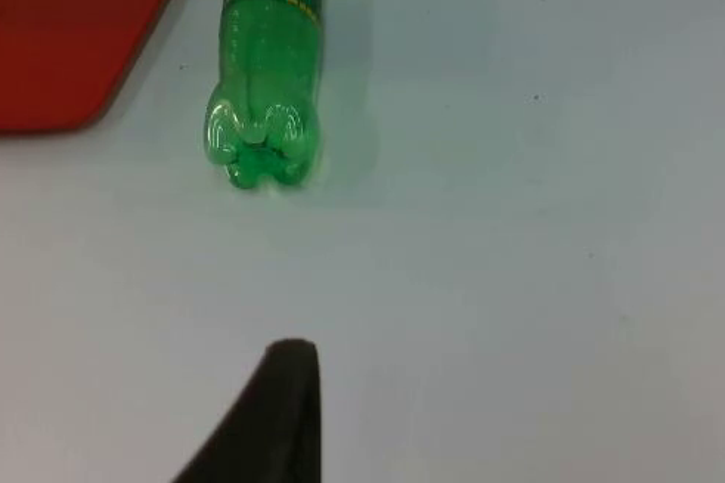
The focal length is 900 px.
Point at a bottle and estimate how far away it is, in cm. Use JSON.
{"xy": [262, 124], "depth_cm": 46.0}
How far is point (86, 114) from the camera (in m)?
0.53
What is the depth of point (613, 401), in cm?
40.5
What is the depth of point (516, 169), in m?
0.49
